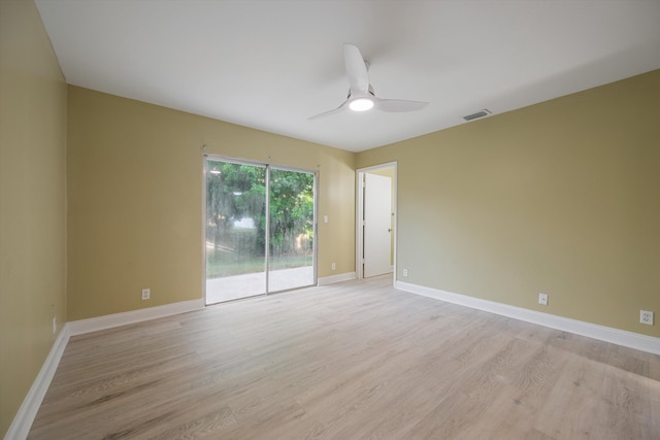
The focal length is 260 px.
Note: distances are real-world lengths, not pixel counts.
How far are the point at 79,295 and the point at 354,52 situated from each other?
3.53 metres

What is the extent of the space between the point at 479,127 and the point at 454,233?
4.96 ft

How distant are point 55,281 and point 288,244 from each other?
2.72 meters

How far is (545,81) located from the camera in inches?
99.8

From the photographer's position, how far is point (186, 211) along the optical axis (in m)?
3.34

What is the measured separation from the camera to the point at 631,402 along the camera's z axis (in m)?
1.73

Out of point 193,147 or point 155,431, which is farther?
point 193,147

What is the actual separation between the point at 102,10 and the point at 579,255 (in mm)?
4669

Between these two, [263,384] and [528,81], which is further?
[528,81]

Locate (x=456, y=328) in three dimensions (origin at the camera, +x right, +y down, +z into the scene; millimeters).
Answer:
(1429, 1225, 2893)

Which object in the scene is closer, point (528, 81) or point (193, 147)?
point (528, 81)

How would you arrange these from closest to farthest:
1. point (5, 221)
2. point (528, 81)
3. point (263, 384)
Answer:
point (5, 221)
point (263, 384)
point (528, 81)

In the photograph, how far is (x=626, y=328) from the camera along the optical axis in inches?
97.5

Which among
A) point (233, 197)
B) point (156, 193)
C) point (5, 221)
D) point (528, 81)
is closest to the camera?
point (5, 221)

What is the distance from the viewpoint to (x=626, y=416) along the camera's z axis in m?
1.61

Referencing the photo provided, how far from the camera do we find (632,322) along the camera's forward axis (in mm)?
2449

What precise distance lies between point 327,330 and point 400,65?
273 centimetres

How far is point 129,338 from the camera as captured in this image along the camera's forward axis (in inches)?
102

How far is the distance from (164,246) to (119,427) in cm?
207

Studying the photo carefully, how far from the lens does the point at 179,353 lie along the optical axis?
2309mm

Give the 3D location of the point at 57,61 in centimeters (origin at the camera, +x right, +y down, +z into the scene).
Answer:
(-237, -138, 222)

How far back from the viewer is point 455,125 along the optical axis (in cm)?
373

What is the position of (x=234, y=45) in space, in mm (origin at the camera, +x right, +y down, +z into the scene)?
(-761, -1390, 2039)
